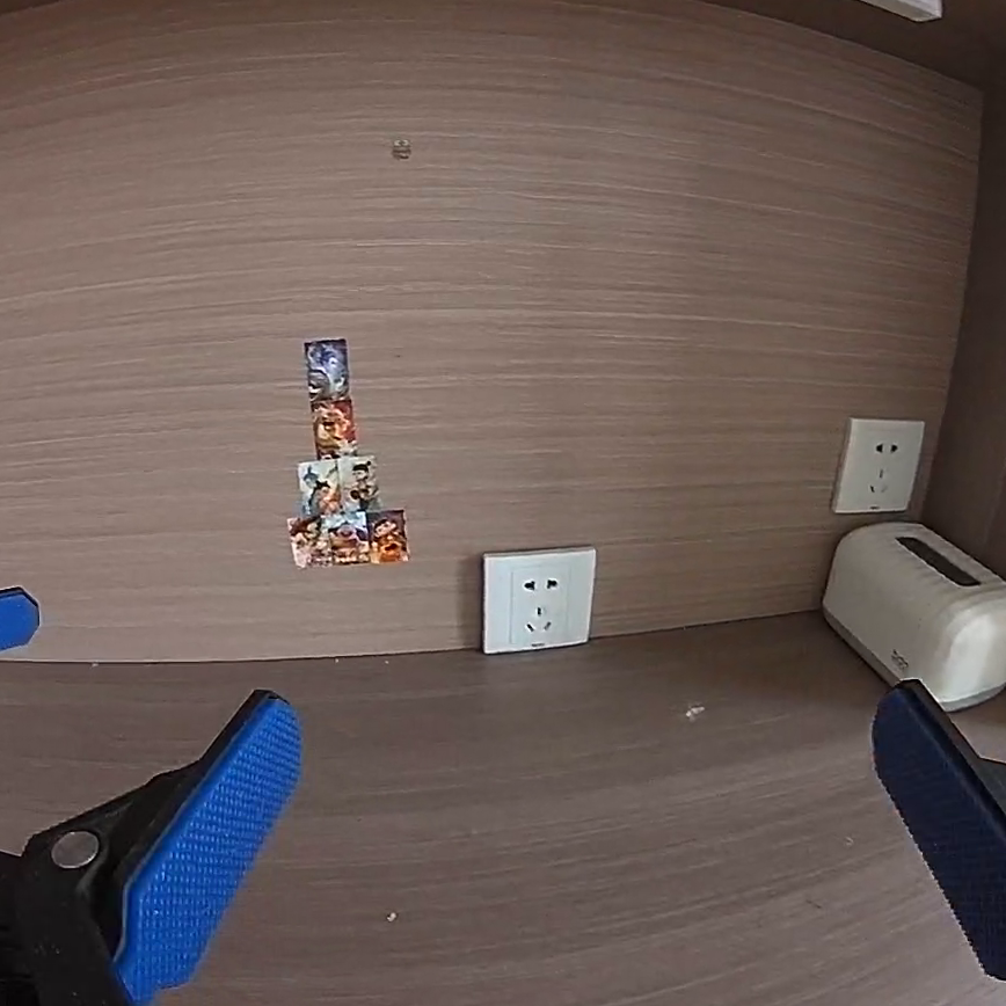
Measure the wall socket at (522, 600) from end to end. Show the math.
Real span ≈ 8.2 cm
Endpoints: (485, 600), (591, 600)
Span in pixels = 591 - 485 = 106 px
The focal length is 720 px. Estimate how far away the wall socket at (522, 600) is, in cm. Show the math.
Distance = focal length × real span / span in pixels = 720 × 8.2 / 106 = 55.7 cm
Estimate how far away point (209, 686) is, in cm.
46.1
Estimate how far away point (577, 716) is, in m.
0.478
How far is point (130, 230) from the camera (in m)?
0.359
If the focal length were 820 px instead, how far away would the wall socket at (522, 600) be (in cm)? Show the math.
Distance = focal length × real span / span in pixels = 820 × 8.2 / 106 = 63.4 cm
